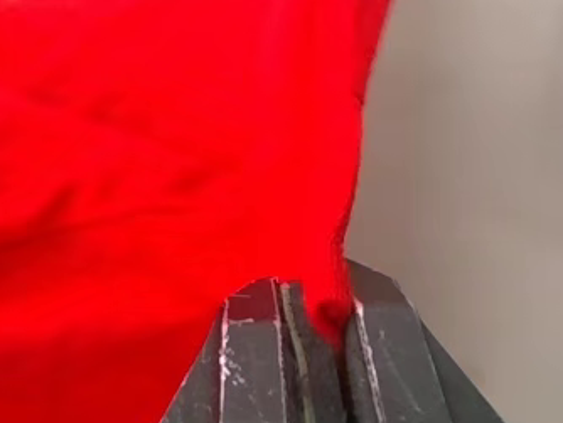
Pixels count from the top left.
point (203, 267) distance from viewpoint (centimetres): 12
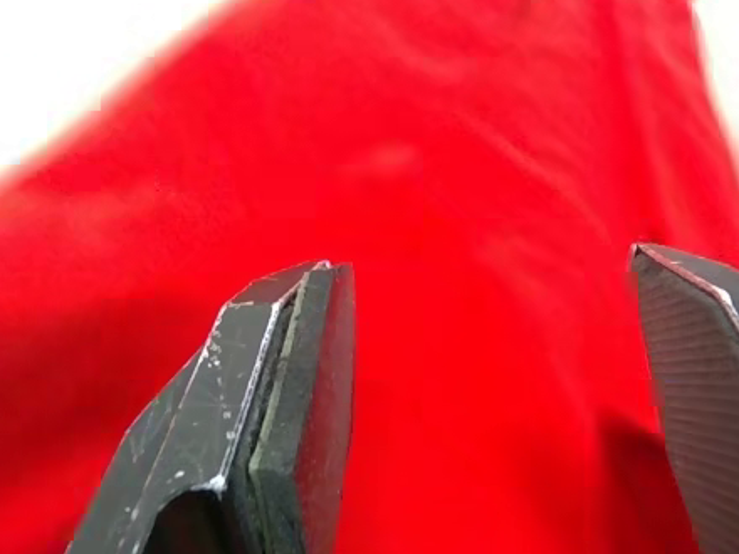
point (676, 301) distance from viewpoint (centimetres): 8
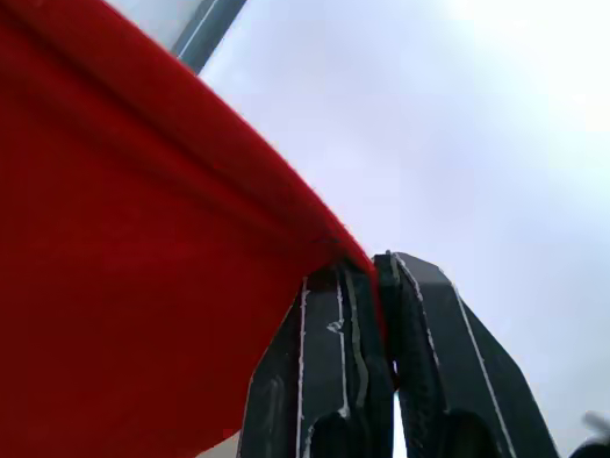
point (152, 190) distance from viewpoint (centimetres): 9
